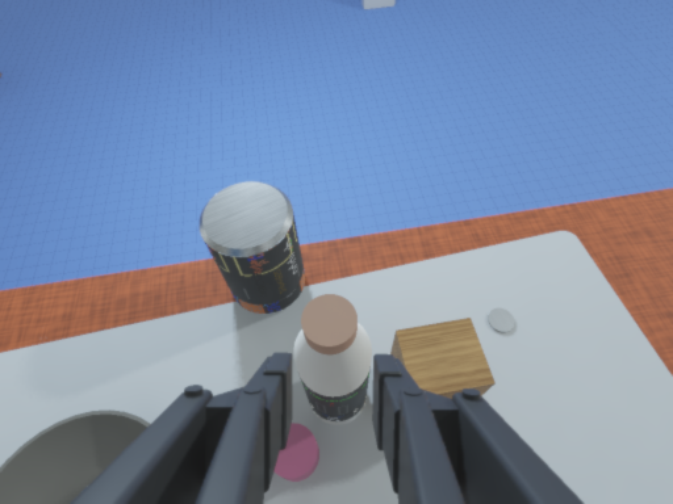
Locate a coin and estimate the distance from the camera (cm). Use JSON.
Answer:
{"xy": [501, 320], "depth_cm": 37.8}

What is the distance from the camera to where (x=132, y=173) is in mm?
1359

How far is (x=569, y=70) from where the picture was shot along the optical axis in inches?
62.86

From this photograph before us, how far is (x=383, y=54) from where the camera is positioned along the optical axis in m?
1.69

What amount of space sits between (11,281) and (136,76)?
95.1 centimetres

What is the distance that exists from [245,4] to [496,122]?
4.379 ft

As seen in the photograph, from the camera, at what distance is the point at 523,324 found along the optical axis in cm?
37.7

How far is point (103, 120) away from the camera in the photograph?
4.970 feet

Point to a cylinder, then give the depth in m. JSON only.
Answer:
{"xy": [299, 454], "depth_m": 0.297}

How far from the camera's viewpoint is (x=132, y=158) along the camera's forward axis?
1.40 m

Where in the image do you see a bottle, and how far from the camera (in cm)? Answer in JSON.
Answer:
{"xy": [333, 361], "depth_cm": 22.7}

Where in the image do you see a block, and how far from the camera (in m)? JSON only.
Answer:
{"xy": [443, 357], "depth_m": 0.291}

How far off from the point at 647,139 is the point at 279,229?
1.57 m

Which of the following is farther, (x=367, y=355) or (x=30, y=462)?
(x=30, y=462)

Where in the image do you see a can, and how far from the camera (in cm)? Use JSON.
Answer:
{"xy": [255, 246], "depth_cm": 30.1}

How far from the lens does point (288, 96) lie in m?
1.56

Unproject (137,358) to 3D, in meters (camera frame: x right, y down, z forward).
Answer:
(-0.180, 0.097, 0.370)

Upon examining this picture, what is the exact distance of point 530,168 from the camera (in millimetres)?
1319

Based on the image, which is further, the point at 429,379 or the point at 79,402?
the point at 79,402

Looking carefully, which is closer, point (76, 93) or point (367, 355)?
point (367, 355)

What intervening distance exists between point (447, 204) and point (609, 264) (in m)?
0.86

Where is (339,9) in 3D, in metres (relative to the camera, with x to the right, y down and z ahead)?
(0.015, -1.126, 1.898)
